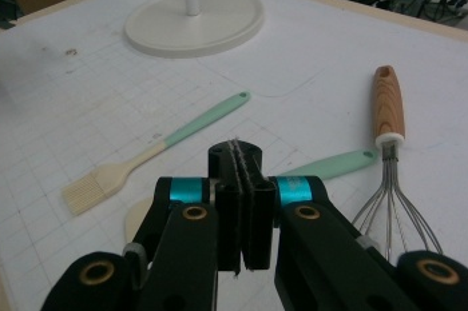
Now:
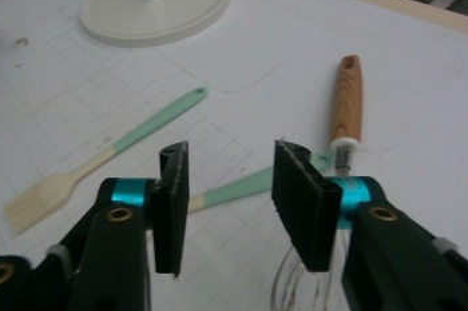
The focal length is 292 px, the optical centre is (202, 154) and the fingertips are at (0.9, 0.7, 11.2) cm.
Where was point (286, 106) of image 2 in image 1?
[326, 109]
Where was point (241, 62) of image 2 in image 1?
[279, 71]
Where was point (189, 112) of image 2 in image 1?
[233, 113]
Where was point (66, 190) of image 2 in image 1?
[120, 178]
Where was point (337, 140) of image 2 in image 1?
[382, 136]
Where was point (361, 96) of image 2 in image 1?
[400, 100]
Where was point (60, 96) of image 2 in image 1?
[110, 98]
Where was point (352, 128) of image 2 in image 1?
[396, 125]
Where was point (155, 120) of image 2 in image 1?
[203, 119]
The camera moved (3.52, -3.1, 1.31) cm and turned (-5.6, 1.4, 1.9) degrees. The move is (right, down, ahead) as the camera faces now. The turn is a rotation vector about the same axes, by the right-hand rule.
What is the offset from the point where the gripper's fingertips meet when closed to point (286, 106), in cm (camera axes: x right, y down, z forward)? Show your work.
Same point in image 1: (326, 109)
Lens distortion: small
Corrected for the turn = (326, 109) rotated by (5.6, -1.4, -1.9) degrees = (318, 76)
Disparity in x = 318 - 286 = 32 px
Pixels from centre = 318 - 202 = 116 px
Depth = (focal length * move right - pixels from centre * move ahead) / disparity = (292 * 3.52 - 116 * 1.31) / 32 = (1027.84 - 151.96) / 32 = 875.88 / 32 = 27.4 cm
Right of the camera: about 8.0 cm
Down from the camera: about -4.6 cm
Offset = (right, down, depth) - fingertips = (8.0, -4.6, 27.4) - (0.9, 0.7, 11.2) = (7.1, -5.3, 16.2) cm
Between the fingers? no
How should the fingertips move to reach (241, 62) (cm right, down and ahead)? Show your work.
Same point in image 1: (279, 71)
Lens distortion: small
Corrected for the turn = (279, 71) rotated by (5.6, -1.4, -1.9) degrees = (271, 37)
Disparity in x = 271 - 241 = 30 px
Pixels from centre = 271 - 202 = 69 px
Depth = (focal length * move right - pixels from centre * move ahead) / disparity = (292 * 3.52 - 69 * 1.31) / 30 = (1027.84 - 90.39) / 30 = 937.45 / 30 = 31.2 cm
Right of the camera = (x - centre x) * depth / focal length = (241 - 202) * 31.2 / 292 = 4.2 cm
Down from the camera = (y - centre y) * depth / focal length = (62 - 154) * 31.2 / 292 = -9.8 cm
Offset = (right, down, depth) - fingertips = (4.2, -9.8, 31.2) - (0.9, 0.7, 11.2) = (3.3, -10.5, 20.0) cm
Between the fingers? no
